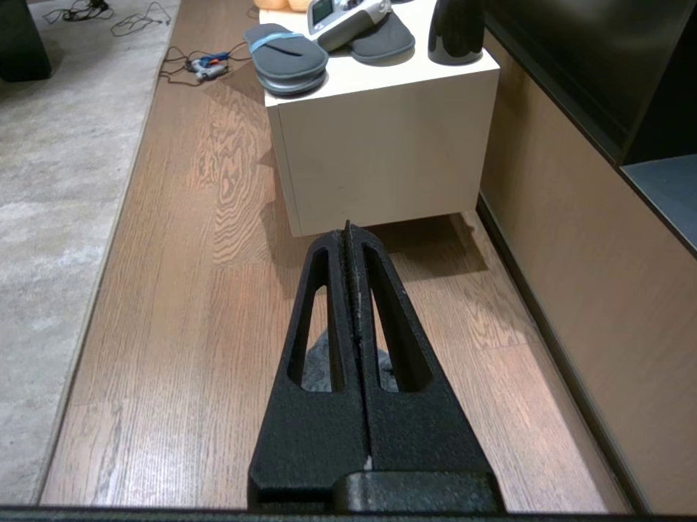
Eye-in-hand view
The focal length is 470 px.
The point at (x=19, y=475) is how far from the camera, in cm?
About 72.4 centimetres
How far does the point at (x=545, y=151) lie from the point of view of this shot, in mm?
About 780 millimetres
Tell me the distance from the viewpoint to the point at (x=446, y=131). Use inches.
About 32.6 inches
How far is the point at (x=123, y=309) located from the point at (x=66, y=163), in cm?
About 68.1 centimetres
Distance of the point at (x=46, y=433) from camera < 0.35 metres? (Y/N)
N
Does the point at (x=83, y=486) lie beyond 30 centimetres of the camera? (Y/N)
Y
